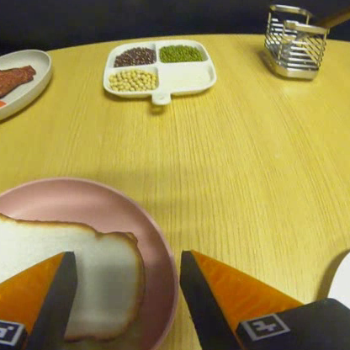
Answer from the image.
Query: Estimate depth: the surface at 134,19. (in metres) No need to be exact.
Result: 0.46 m, roughly.
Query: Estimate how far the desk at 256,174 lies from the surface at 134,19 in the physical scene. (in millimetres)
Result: About 427 mm, straight-line.
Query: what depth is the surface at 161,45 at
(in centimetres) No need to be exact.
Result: I'd estimate 41 cm.
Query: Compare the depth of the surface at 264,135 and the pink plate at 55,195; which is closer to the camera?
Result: The nearer one is the pink plate at 55,195.
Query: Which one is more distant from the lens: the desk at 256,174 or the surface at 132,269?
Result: The farther one is the desk at 256,174.
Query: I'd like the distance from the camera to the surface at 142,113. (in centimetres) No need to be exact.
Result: Somewhere near 33 cm.
